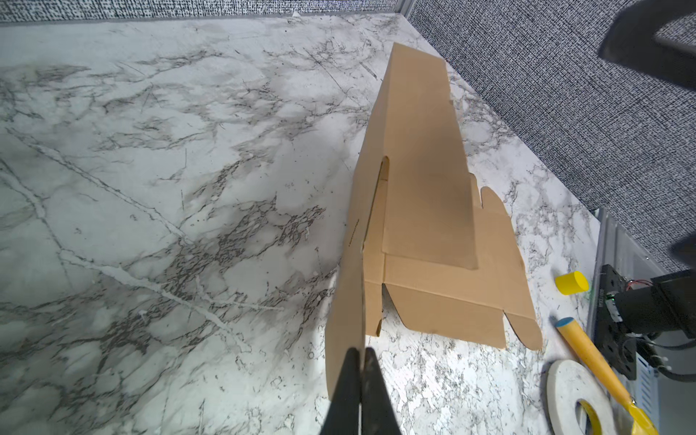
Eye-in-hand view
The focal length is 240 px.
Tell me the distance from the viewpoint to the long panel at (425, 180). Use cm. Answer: about 13.1 centimeters
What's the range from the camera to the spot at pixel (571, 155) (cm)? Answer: about 61.1 centimeters
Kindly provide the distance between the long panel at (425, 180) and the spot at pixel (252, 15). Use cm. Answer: about 46.4 centimeters
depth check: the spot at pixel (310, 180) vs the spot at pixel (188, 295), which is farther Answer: the spot at pixel (310, 180)
